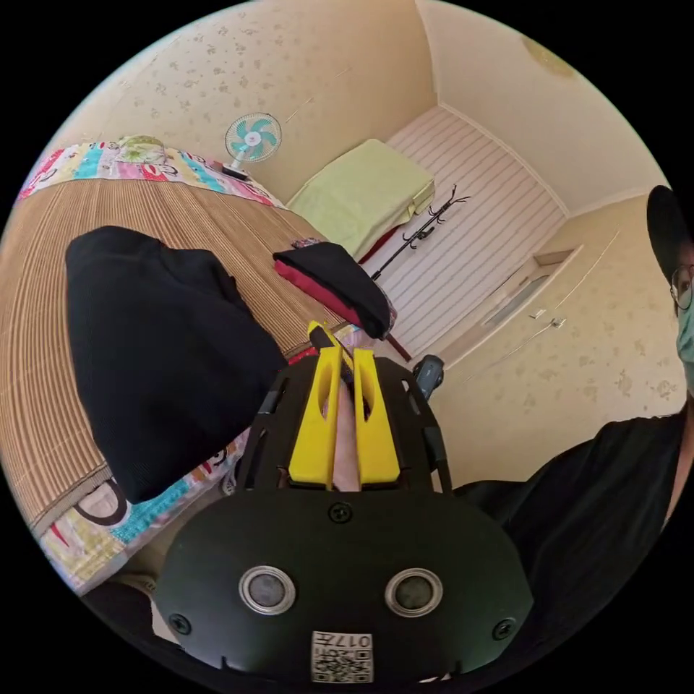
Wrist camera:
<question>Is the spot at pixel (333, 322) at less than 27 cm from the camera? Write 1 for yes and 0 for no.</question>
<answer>0</answer>
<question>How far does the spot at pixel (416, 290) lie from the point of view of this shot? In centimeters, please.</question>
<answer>About 237 cm.</answer>
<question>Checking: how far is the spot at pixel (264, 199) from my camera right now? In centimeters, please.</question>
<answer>About 94 cm.</answer>
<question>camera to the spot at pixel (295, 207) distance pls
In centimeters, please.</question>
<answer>About 186 cm.</answer>
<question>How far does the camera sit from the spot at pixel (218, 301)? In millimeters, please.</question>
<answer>About 277 mm.</answer>
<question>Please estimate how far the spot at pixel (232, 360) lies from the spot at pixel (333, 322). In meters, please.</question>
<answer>About 0.38 m.</answer>
